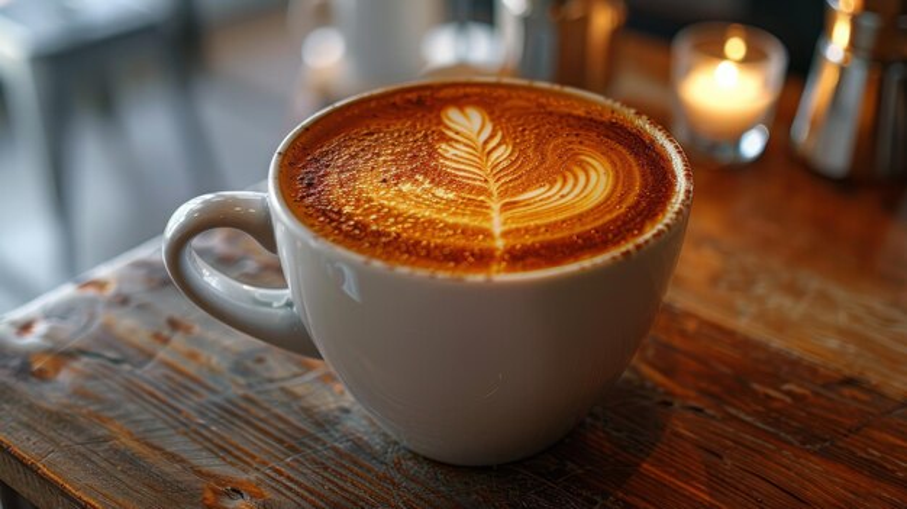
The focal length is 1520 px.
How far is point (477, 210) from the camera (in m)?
0.389
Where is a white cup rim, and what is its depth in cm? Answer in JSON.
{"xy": [555, 271], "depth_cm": 35.9}
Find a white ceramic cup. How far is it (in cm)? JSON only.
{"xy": [442, 324], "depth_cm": 36.3}
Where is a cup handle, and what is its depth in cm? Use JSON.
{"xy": [225, 289], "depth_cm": 41.9}
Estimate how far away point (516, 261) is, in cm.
36.8
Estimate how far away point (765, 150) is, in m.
0.584
